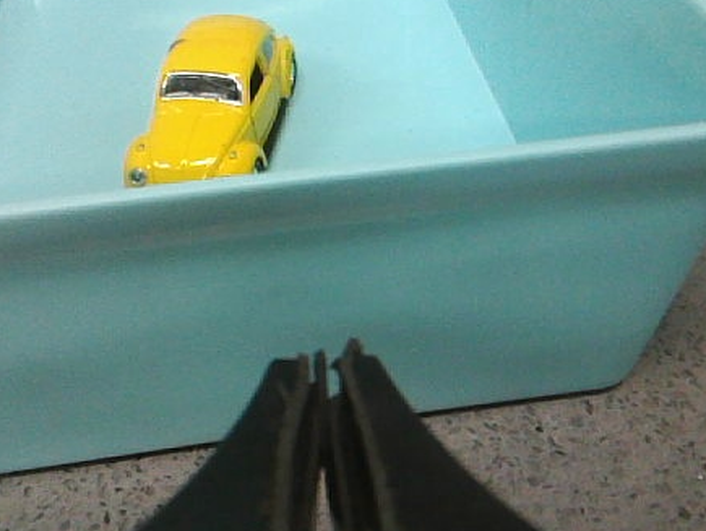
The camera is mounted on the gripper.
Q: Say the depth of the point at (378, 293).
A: 0.180 m
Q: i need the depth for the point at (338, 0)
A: 0.388 m
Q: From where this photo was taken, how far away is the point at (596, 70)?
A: 0.242 m
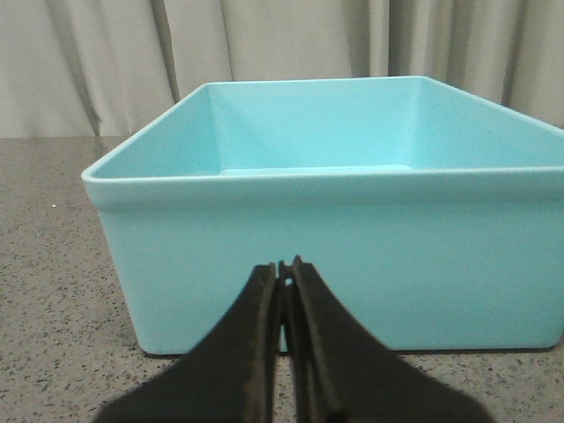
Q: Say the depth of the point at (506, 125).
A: 0.282 m
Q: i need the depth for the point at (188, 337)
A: 0.221 m
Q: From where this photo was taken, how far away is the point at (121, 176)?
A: 0.226 m
